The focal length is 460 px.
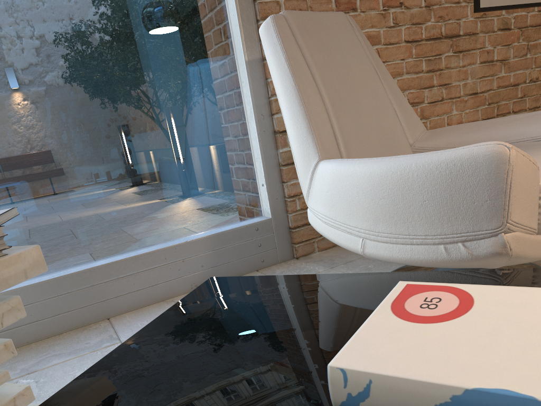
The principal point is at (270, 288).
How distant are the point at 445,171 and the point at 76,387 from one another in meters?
0.85

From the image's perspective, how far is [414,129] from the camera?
1.82 metres

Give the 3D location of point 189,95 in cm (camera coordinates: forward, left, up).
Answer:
(192, 34, 80)

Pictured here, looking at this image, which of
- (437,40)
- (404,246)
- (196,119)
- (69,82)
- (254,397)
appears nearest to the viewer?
(254,397)

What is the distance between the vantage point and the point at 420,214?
1084 mm

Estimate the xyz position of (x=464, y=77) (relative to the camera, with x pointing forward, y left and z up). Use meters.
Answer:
(2.45, -1.03, 1.12)

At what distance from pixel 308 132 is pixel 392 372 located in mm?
1175

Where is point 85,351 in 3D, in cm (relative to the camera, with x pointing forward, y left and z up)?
(164, 66, -22)

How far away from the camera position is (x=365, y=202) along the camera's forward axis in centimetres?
122

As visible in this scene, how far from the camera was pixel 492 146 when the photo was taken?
938mm

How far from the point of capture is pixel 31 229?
5.77 ft

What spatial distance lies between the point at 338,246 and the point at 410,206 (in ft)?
4.04

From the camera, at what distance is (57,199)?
178 centimetres

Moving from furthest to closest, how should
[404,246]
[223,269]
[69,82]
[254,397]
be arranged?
[223,269] > [69,82] > [404,246] > [254,397]

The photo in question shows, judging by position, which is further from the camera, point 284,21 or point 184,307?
point 284,21

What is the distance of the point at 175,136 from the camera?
6.32 ft

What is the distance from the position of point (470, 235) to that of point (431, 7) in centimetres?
180

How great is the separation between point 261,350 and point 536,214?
0.78 m

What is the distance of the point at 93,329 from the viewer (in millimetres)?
1826

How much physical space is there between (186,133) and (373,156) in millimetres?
795

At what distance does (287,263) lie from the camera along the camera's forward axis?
2.22 m

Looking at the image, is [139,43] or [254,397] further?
[139,43]

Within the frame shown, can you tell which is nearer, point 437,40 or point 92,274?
point 92,274
